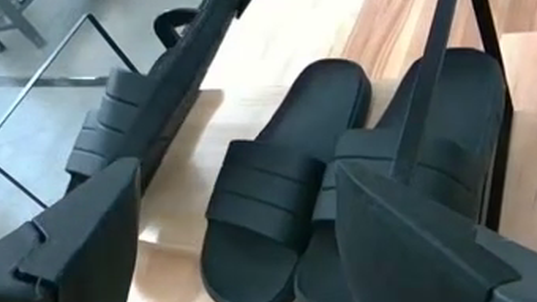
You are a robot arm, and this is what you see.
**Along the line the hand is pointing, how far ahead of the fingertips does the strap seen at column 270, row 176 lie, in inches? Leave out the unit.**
9.6

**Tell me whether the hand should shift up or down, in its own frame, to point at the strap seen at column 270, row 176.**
down

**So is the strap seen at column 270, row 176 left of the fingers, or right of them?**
right

